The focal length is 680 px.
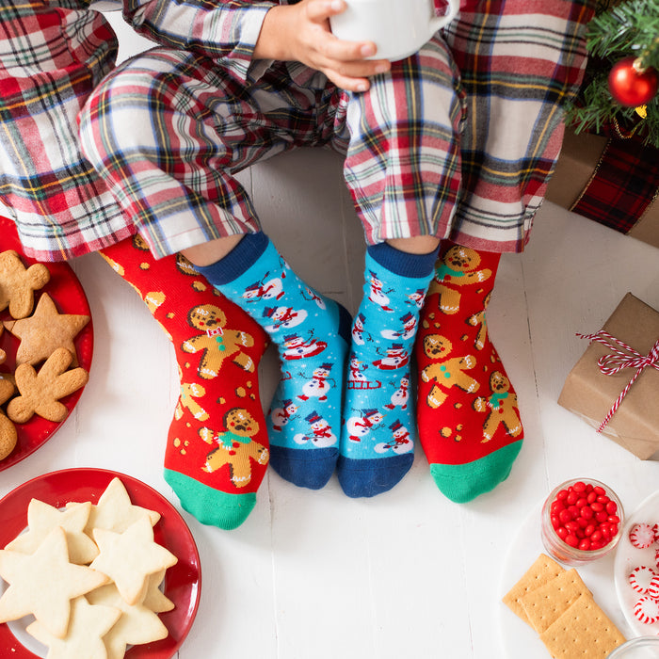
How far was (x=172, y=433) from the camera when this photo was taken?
3.13ft

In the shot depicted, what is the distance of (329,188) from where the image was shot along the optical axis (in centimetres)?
112

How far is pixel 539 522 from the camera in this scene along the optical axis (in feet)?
3.06

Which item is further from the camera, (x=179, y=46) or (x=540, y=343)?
(x=540, y=343)

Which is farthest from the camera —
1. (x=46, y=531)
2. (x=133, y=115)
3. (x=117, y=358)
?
(x=117, y=358)

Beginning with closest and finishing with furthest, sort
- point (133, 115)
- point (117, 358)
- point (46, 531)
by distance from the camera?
point (133, 115) → point (46, 531) → point (117, 358)

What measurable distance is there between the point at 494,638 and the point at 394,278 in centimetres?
50

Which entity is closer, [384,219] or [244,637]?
[384,219]

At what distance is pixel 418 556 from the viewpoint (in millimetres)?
945

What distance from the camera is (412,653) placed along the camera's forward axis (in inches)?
35.6

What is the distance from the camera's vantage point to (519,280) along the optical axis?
1089mm

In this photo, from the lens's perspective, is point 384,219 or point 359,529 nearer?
point 384,219

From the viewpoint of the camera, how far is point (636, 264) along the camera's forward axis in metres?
1.10

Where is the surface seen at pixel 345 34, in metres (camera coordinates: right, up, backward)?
(0.01, 0.27, -0.62)

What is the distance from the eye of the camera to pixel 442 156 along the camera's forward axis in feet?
2.40

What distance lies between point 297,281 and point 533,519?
1.51 feet

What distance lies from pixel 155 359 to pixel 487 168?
0.56 metres

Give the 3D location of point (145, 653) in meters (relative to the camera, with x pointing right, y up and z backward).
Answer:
(-0.23, -0.41, -0.85)

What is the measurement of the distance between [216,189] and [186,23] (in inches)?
7.9

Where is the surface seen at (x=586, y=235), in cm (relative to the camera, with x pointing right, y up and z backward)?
(42, 15, -111)

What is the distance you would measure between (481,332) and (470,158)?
28 centimetres

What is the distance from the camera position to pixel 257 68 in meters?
0.81

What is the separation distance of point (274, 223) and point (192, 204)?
1.19ft
